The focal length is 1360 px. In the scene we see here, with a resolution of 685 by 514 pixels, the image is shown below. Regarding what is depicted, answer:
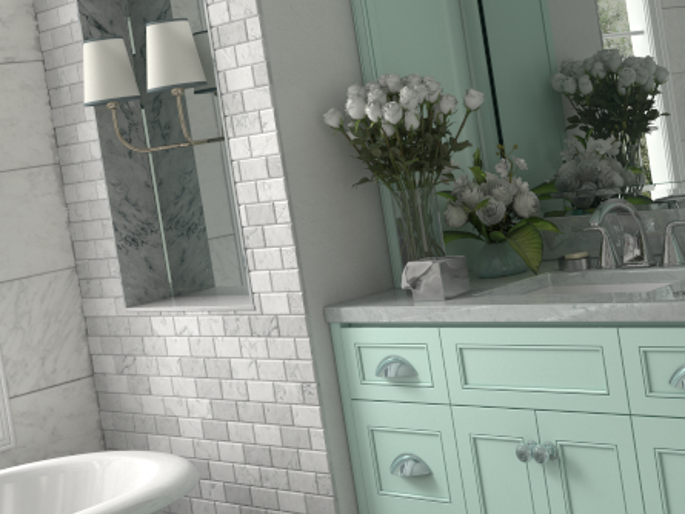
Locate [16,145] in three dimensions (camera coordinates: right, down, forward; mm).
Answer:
(-1110, -384, 4719)

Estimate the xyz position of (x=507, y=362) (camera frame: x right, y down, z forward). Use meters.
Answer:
(0.42, 0.27, 3.52)

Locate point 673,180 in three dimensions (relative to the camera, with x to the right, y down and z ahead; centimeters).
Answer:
(96, -22, 388)

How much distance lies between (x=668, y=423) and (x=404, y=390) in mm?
882

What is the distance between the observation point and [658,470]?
10.5ft

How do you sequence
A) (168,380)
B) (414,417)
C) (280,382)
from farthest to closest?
(168,380) → (280,382) → (414,417)

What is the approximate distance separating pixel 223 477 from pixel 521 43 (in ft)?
5.44

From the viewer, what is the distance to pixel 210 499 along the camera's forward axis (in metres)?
4.48

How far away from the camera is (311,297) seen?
398cm

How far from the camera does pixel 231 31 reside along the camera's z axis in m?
3.99

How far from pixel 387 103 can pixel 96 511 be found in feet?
4.36

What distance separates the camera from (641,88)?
391 centimetres

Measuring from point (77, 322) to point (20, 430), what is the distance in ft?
1.35

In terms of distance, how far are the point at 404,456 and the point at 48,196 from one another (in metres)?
1.69

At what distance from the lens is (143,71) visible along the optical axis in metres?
4.67

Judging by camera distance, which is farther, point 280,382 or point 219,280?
point 219,280

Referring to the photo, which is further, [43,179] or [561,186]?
[43,179]

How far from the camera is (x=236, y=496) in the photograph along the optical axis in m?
4.37

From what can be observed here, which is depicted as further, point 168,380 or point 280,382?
point 168,380

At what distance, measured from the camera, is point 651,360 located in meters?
3.18

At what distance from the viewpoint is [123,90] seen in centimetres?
438

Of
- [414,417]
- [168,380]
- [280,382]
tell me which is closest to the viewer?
[414,417]

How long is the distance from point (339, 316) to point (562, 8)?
1147 millimetres
